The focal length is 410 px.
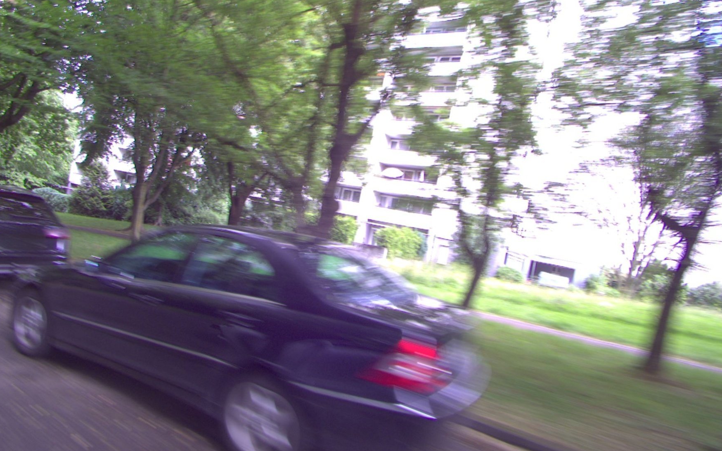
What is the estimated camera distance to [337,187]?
5.65 meters

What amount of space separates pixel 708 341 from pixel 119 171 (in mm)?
56029

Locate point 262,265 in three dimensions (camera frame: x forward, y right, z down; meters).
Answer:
(2.67, -0.65, 0.26)

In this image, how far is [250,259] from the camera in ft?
9.08

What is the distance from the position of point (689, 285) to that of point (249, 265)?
20.6ft

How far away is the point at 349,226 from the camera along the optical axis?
28570 millimetres

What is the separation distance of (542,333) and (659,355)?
345 centimetres

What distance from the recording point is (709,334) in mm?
11036

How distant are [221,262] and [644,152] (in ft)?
21.9

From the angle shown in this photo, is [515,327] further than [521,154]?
Yes

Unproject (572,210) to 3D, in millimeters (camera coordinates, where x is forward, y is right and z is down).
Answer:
(7122, 3691, -248)

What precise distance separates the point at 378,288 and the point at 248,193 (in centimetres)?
1578

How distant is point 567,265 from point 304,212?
42.3 m

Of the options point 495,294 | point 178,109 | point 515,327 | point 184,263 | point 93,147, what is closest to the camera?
point 184,263

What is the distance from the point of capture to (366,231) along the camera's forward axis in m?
38.4

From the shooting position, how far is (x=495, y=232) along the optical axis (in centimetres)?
717

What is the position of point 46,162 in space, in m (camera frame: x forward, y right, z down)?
(42.72, -32.95, -6.33)

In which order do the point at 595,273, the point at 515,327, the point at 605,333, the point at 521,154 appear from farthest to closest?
the point at 595,273, the point at 605,333, the point at 515,327, the point at 521,154

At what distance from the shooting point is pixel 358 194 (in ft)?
131

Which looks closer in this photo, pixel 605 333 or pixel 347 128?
pixel 347 128

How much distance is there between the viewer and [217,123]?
783cm

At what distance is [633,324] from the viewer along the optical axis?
11722 mm

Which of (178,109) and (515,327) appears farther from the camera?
(515,327)
